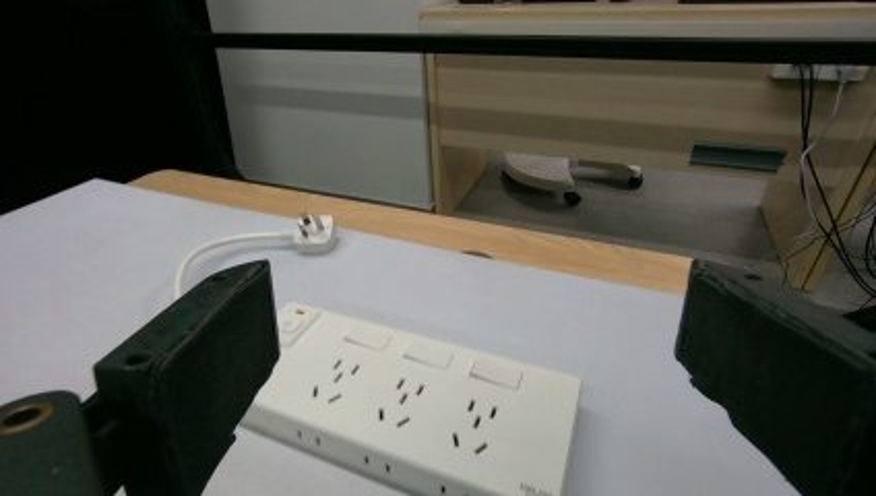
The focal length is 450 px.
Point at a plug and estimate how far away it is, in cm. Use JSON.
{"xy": [315, 238], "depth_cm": 42.2}
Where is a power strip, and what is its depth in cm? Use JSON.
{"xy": [430, 414], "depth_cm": 24.4}
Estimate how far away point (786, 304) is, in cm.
7.4
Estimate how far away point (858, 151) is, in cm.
110.7
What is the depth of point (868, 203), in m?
1.13
